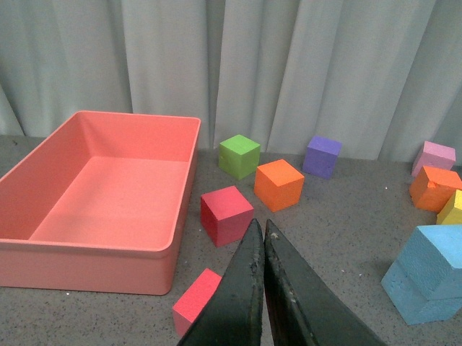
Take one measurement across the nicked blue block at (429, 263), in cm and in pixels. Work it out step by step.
Real size ≈ 8.0 cm
Opposite edges: (429, 225), (429, 298)
Size in pixels = 298 - 225 = 73 px
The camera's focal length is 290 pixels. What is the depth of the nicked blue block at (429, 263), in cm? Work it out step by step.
Depth = focal length · real size / size in pixels = 290 · 8.0 / 73 = 31.8 cm
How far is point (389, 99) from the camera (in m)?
0.585
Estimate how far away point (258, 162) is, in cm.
60.6
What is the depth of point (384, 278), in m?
0.393
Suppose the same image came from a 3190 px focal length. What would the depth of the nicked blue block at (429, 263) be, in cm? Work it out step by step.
Depth = focal length · real size / size in pixels = 3190 · 8.0 / 73 = 349.6 cm
